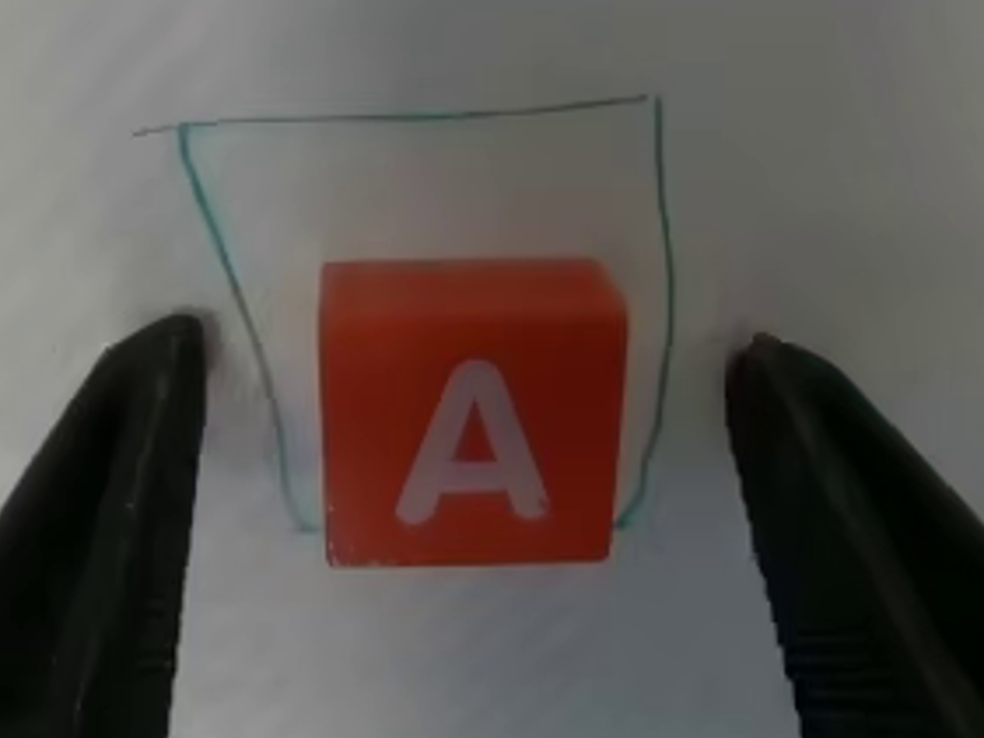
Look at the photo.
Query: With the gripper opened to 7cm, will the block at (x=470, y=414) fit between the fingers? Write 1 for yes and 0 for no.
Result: 1
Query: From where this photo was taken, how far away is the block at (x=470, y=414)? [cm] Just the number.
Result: 10.9
